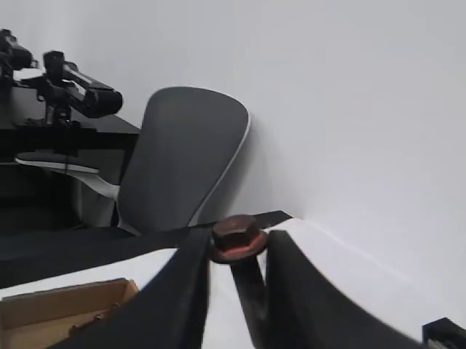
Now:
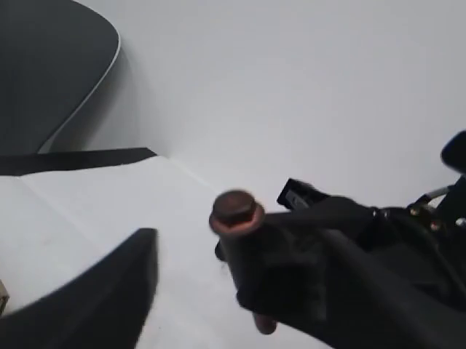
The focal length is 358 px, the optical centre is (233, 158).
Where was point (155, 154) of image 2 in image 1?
[291, 217]
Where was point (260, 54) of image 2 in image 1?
[386, 104]
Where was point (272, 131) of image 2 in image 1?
[414, 181]
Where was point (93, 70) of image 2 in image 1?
[228, 146]
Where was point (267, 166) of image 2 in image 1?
[415, 221]
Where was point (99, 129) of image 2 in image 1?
[237, 198]
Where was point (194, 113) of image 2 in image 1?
[324, 173]
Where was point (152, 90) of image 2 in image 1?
[280, 156]
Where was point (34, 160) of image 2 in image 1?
[187, 232]
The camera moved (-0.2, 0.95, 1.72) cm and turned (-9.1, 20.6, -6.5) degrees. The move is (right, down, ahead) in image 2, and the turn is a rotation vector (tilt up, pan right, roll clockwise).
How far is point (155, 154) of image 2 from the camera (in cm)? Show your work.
In image 1: (291, 217)
Lens distortion: small
Without the rotation = (291, 217) rotated by (9.1, -20.6, 6.5) degrees = (157, 158)
Parallax in y = 158 - 154 = 4 px, too small to triangulate
Depth by eye: about 91.9 cm
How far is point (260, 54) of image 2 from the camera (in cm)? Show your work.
In image 1: (386, 104)
Lens distortion: small
Without the rotation = (386, 104) rotated by (9.1, -20.6, 6.5) degrees = (259, 61)
Parallax in y = 61 - 54 = 7 px, too small to triangulate
Depth by eye: about 79.4 cm
